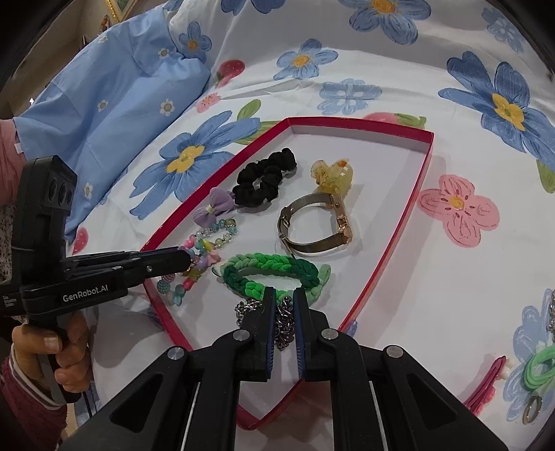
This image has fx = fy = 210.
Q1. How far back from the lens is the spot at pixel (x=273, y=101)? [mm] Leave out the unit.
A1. 352

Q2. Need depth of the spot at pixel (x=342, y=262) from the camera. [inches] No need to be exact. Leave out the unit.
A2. 6

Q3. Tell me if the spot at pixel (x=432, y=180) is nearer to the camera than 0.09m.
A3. No.

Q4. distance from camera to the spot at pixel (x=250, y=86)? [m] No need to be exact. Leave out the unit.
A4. 0.40

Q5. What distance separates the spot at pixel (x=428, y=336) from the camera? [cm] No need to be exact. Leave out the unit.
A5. 10

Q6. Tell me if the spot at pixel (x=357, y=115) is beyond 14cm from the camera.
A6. Yes.

